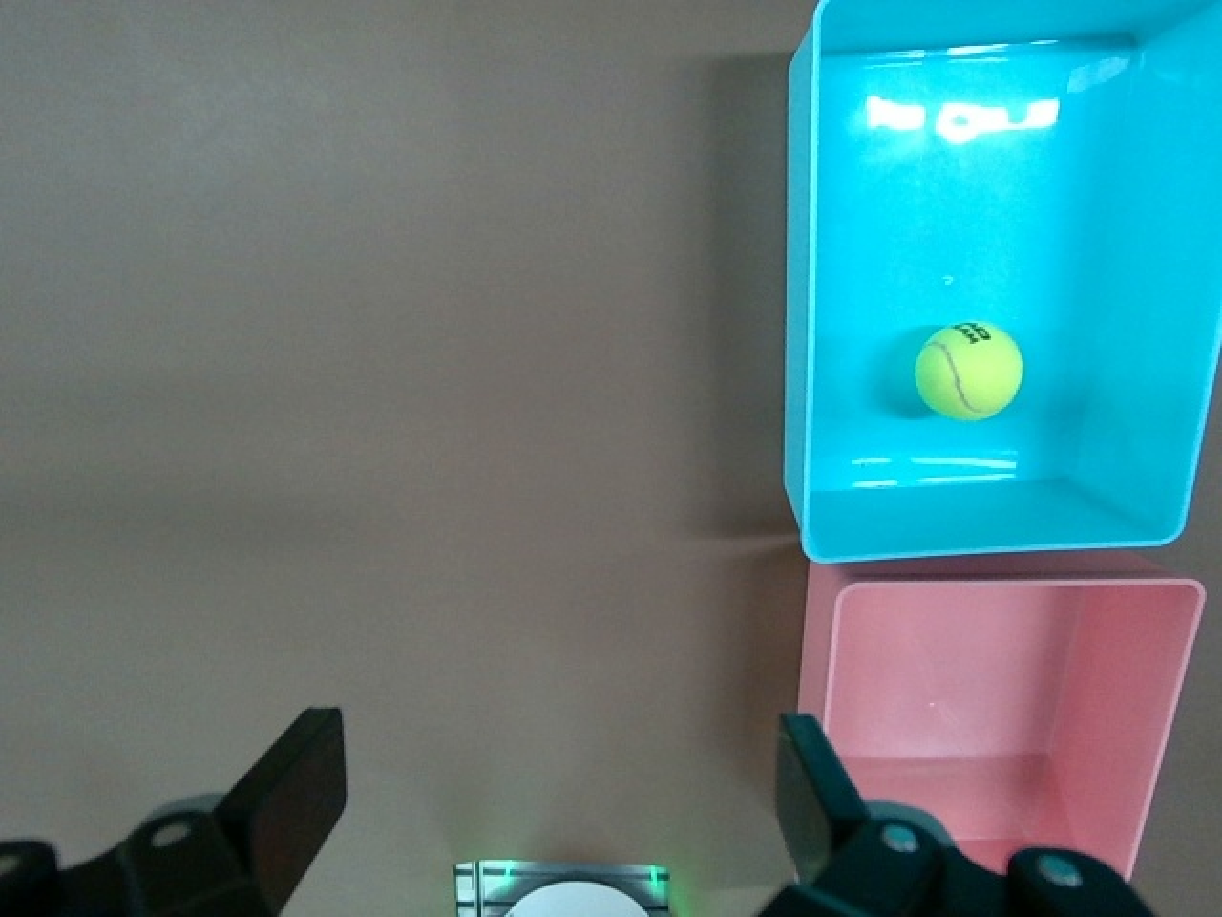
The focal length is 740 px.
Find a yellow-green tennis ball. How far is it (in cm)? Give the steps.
Pixel: (969, 367)
Endpoints: (969, 323), (969, 419)
Size in pixels = 419 − 323 = 96 px
True size ≈ 6.2 cm
Depth = focal length × true size ÷ size in pixels = 740 × 6.2 ÷ 96 = 47.8 cm
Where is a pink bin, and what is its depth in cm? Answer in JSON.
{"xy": [995, 692], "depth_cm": 60.9}
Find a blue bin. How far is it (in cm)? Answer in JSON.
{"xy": [1007, 163], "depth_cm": 48.6}
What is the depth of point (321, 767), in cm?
14.0
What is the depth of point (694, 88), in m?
0.470
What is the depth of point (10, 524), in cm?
55.9
